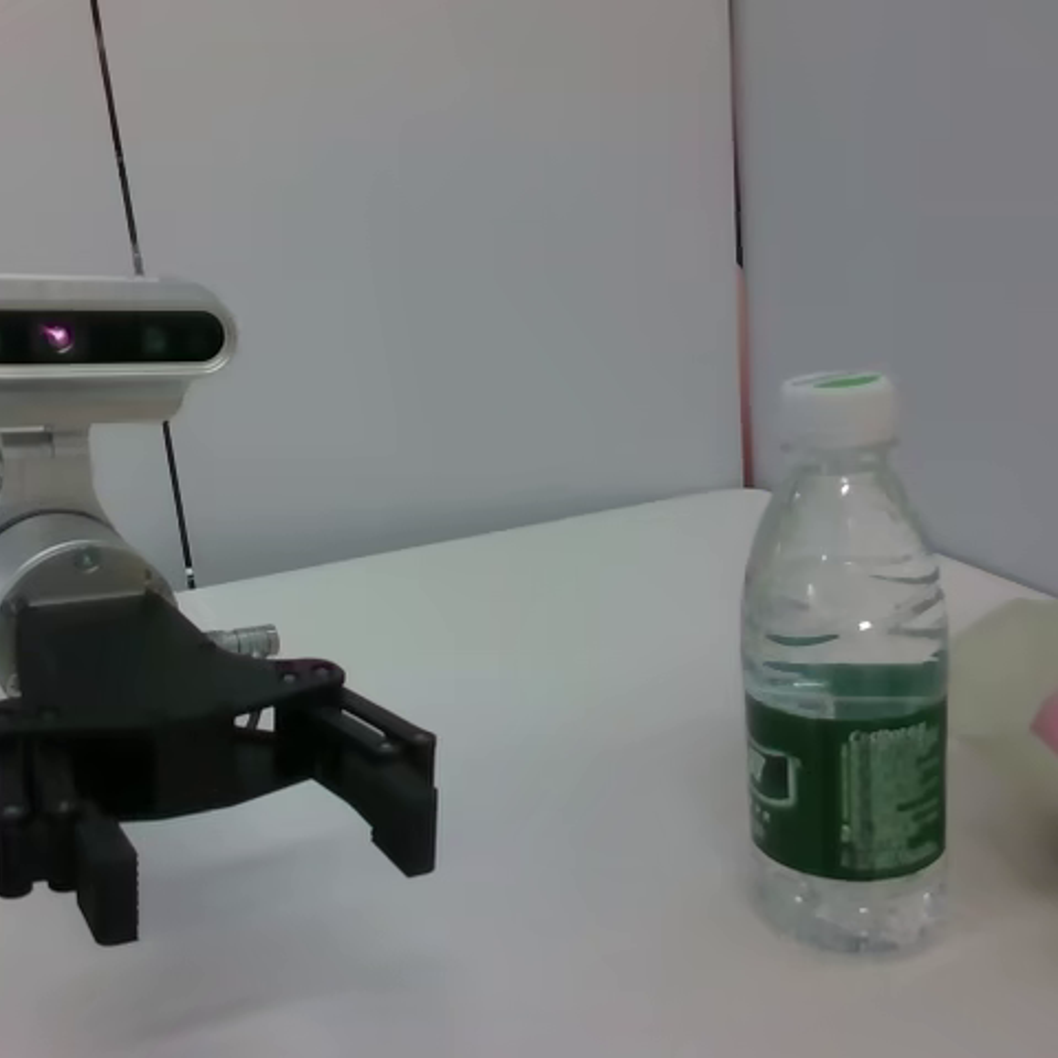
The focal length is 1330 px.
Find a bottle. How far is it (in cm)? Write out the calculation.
Pixel: (845, 629)
Edges: (844, 375), (844, 951)
Span in the image = 951 − 375 = 576 px
True span ≈ 18.0 cm
Distance from the camera = focal length × true span ÷ span in the image = 1330 × 18.0 ÷ 576 = 41.6 cm
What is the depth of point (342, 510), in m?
0.928
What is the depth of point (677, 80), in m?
0.891
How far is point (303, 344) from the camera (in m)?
0.889
